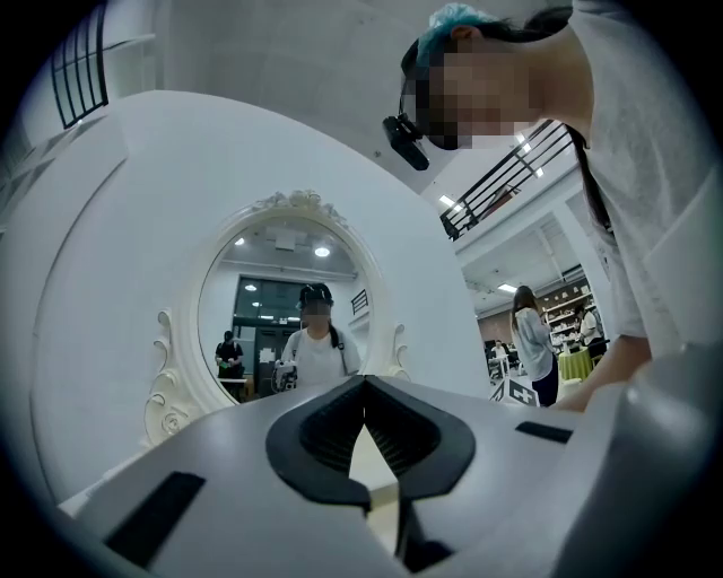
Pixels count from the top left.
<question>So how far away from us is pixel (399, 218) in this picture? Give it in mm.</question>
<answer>approx. 792 mm</answer>
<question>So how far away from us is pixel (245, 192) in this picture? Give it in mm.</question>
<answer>approx. 443 mm</answer>
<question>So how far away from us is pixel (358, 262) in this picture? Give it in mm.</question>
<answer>approx. 552 mm</answer>
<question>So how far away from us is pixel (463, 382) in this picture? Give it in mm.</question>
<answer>approx. 600 mm</answer>
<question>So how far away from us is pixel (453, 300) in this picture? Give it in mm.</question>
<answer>approx. 775 mm</answer>
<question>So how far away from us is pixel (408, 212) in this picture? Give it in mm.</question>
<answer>approx. 879 mm</answer>
